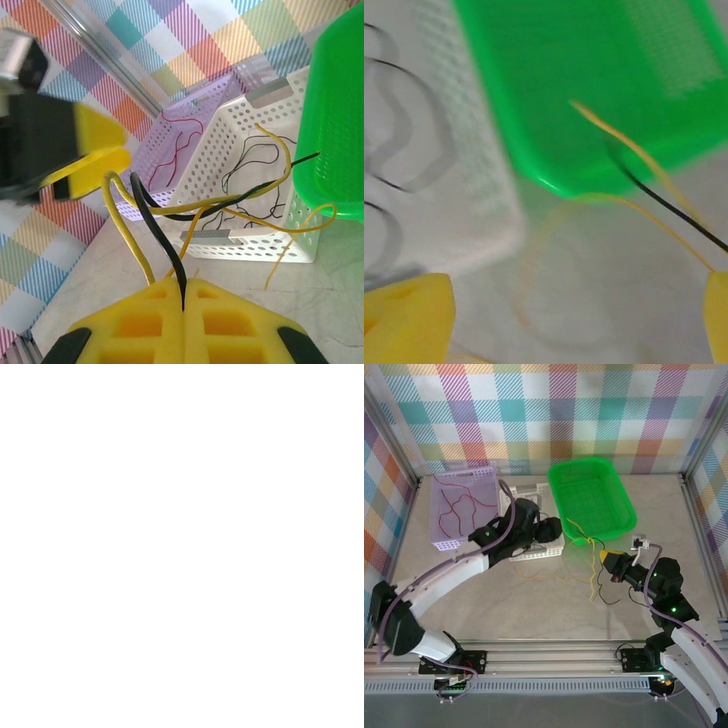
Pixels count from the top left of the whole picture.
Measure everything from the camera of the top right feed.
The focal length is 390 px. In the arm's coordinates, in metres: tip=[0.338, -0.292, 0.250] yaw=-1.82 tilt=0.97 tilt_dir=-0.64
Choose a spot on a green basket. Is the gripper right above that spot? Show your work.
Green basket: at (551, 27)
Where the gripper would land: (421, 309)
Offset right in the image ≈ 0.089 m
Offset up in the image ≈ 0.280 m
Image right, in the arm's axes = (cos(yaw), sin(yaw)) = (cos(-1.82), sin(-1.82)) = (-0.247, -0.969)
Image up, in the arm's axes = (-sin(yaw), cos(yaw)) = (0.969, -0.247)
Move = offset right * image right + offset up * image up = 0.089 * (-0.247, -0.969) + 0.280 * (0.969, -0.247) = (0.249, -0.155) m
Goal = tip + move = (0.338, -0.292) + (0.249, -0.155) = (0.587, -0.447) m
Distance to move = sqrt(0.249^2 + (-0.155)^2) = 0.293 m
Lined up (within 0.02 m)? 0.293 >= 0.02, so no
